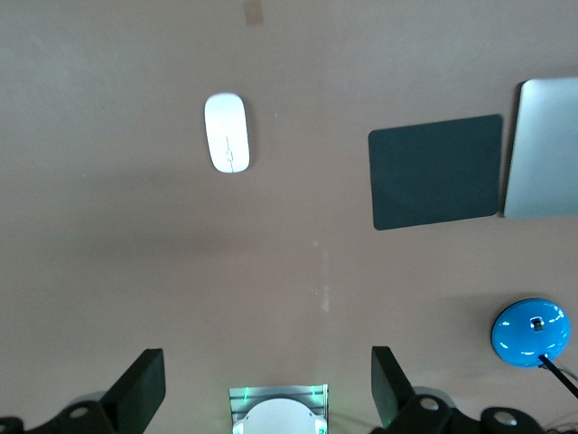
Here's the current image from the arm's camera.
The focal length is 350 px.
Query: Can you tell how far the spot at <140, 136> is from the camera in centimetres?
Result: 51.7 centimetres, roughly.
Query: How far into the scene is the spot at <444, 378>, counting from the camera in centimetres?
Result: It's about 68.1 centimetres away.
Query: Give me the depth of the spot at <301, 51>. Answer in centimetres.
Result: Depth: 48.7 centimetres.
Query: Estimate the real-world distance between the spot at <387, 86> and the spot at <239, 368>. Answer in centimetres.
Result: My estimate is 55.1 centimetres.
Query: Tell me how far into the scene the spot at <387, 86> sits, measured from the camera. Answer in centimetres.
Result: About 50.5 centimetres.
Query: Relative to the camera, is the spot at <128, 408> nearer than the spot at <296, 259>? Return a boolean.
Result: True
Query: Estimate the camera's range to the spot at <239, 368>. Answer in centimetres.
Result: Close to 65.8 centimetres.
